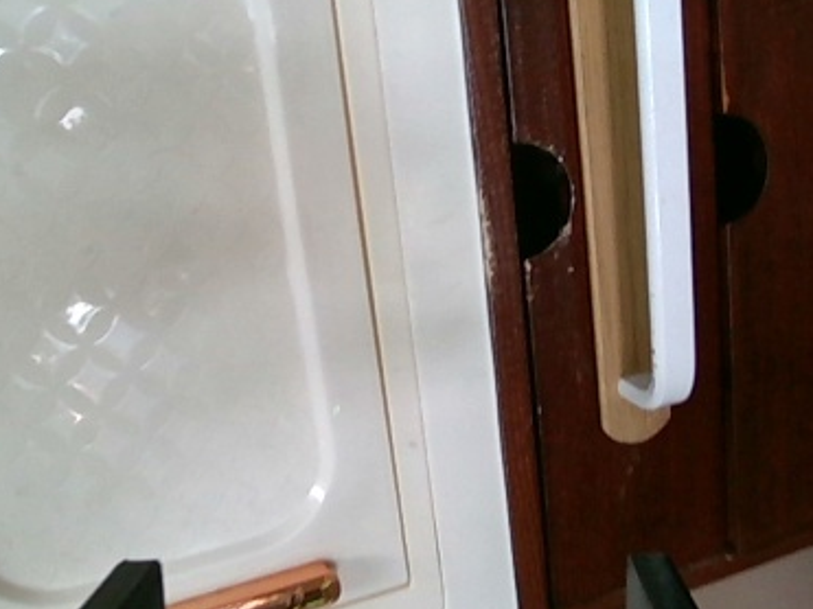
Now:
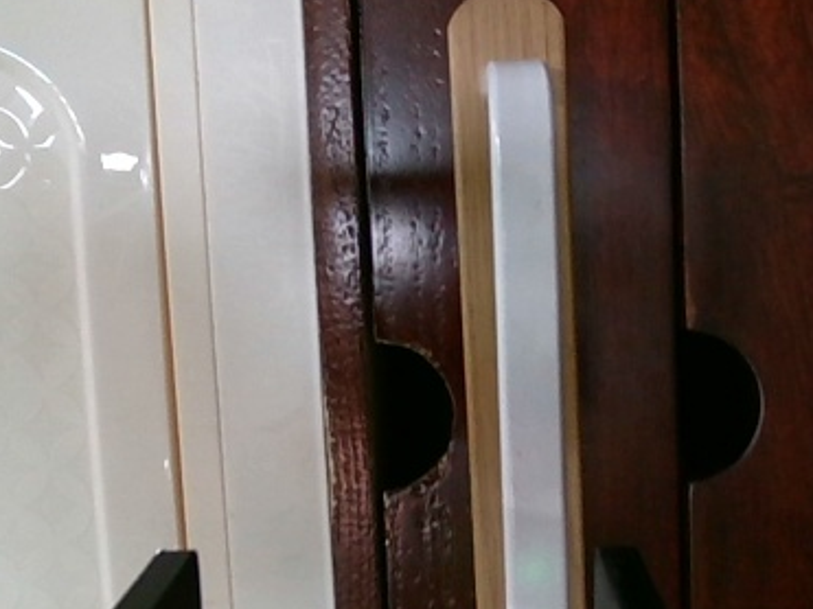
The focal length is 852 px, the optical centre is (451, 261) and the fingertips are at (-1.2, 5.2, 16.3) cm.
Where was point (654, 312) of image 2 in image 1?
[701, 102]
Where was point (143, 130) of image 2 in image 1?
out of view
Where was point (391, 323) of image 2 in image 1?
[525, 125]
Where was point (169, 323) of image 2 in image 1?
[352, 144]
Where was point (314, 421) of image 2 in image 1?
[471, 211]
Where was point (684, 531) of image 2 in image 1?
[722, 260]
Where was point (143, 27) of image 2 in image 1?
out of view
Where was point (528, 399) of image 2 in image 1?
[668, 160]
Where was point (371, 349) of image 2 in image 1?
[510, 148]
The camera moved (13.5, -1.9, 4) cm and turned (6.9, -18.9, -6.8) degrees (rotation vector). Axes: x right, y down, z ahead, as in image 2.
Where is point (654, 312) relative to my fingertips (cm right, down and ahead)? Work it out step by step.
Same point in image 1: (701, 102)
Lens distortion: small
With the camera's turn undone = (701, 102) rotated by (-6.9, 18.9, 6.8) degrees = (1061, 243)
Parallax in x = 1061 − 654 = 407 px
Pixels from centre = 1061 − 451 = 610 px
Depth = (focal length × move right − pixels from centre × move ahead) / parallax = (852 × 13.5 − 610 × 4) / 407 = (11502 − 2440) / 407 = 9062 / 407 = 22.3 cm
Right of the camera = (x − centre x) × depth / focal length = (654 − 451) × 22.3 / 852 = 5.3 cm
Down from the camera = (y − centre y) × depth / focal length = (312 − 261) × 22.3 / 852 = 1.3 cm
From the fingertips = (right, down, depth) − fingertips = (5.3, 1.3, 22.3) − (-1.2, 5.2, 16.3) = (6.5, -3.9, 6.0) cm
Would closing now pinch that exact spot? no
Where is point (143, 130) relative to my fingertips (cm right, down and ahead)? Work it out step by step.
Same point in image 1: out of view, so can't triangulate
Depth ≈ 22.1 cm
Right of the camera = (x − centre x) × depth / focal length = (143 − 451) × 22.1 / 852 = -8.0 cm
Down from the camera = (y − centre y) × depth / focal length = (130 − 261) × 22.1 / 852 = -3.4 cm
From the fingertips = (right, down, depth) − fingertips = (-8.0, -3.4, 22.1) − (-1.2, 5.2, 16.3) = (-6.8, -8.6, 5.8) cm
Would closing now pinch that exact spot? no
